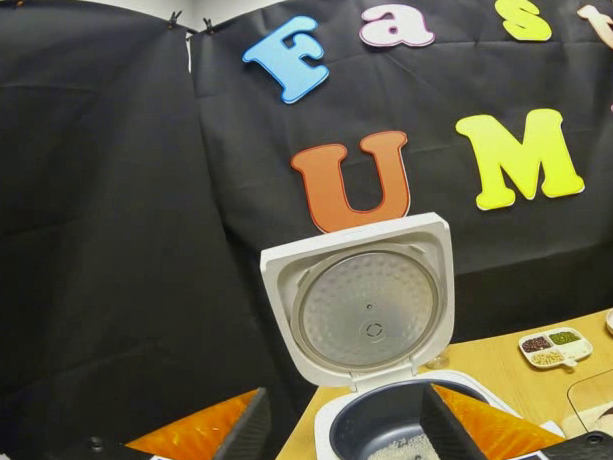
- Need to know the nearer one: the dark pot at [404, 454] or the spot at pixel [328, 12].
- That would be the dark pot at [404, 454].
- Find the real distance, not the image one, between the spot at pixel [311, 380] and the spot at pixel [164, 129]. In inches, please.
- The distance is about 30.2 in.
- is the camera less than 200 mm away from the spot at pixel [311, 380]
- No.
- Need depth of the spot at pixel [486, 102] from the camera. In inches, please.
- Somewhere near 26.5 in.
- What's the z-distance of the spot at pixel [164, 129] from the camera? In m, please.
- Somewhere near 0.765 m.
